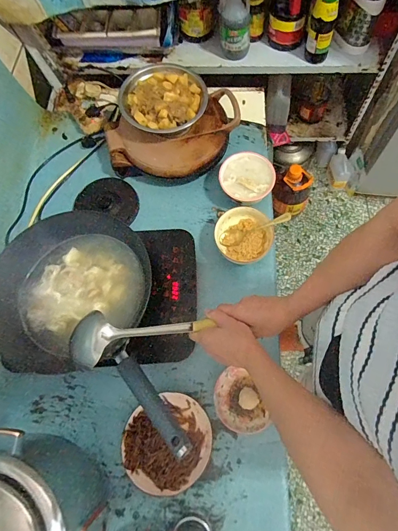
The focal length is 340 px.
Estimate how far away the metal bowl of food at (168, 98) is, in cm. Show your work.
Endpoints: (118, 102), (208, 102)
Physical size ≈ 22.1 cm
Size in the image = 208 - 118 = 90 px
Distance from the camera = focal length × physical size / size in the image = 340 × 22.1 / 90 = 83.5 cm
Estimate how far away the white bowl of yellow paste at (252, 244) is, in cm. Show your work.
Endpoints: (213, 236), (274, 236)
Physical size ≈ 14.8 cm
Size in the image = 274 - 213 = 61 px
Distance from the camera = focal length × physical size / size in the image = 340 × 14.8 / 61 = 82.5 cm
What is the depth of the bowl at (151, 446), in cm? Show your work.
Endpoints: (166, 392), (166, 497)
Physical size ≈ 20.4 cm
Size in the image = 497 - 392 = 105 px
Distance from the camera = focal length × physical size / size in the image = 340 × 20.4 / 105 = 66.1 cm
